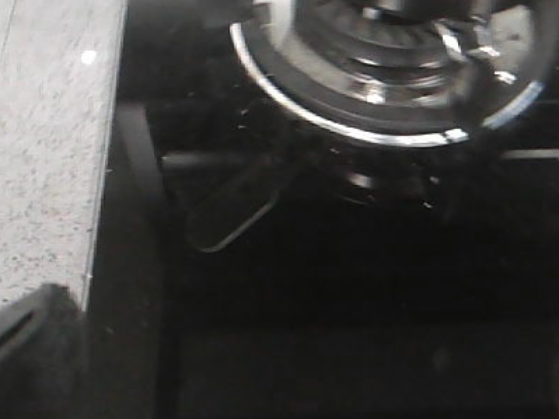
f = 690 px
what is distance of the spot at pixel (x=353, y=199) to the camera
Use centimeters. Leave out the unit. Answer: 32.3
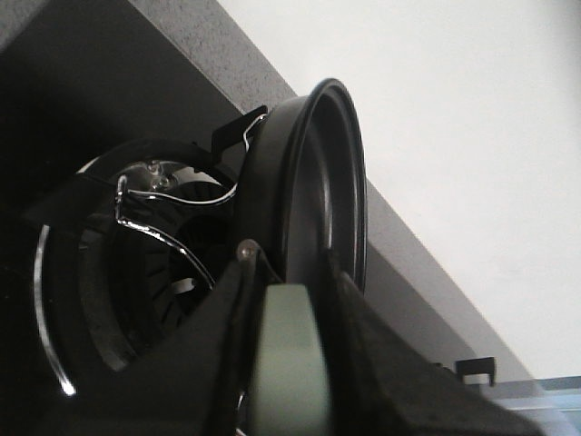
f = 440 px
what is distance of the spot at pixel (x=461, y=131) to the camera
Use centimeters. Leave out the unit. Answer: 49.7
